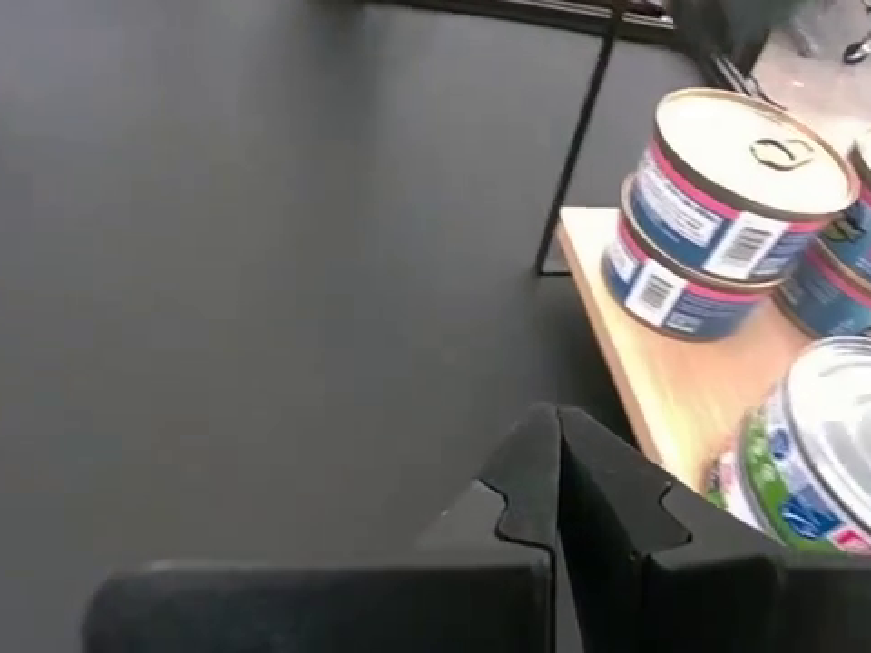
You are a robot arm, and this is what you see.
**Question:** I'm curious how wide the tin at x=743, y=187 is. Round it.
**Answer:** 8 cm

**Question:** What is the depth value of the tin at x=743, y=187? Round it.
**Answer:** 23 cm

